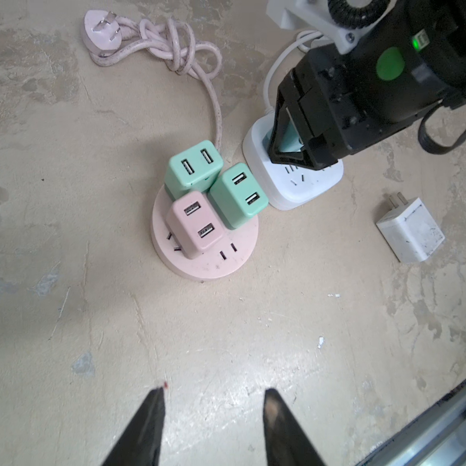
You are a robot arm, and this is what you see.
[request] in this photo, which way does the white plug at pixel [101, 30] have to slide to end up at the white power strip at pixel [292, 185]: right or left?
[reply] right
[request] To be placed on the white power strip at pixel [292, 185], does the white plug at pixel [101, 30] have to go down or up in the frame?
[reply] down
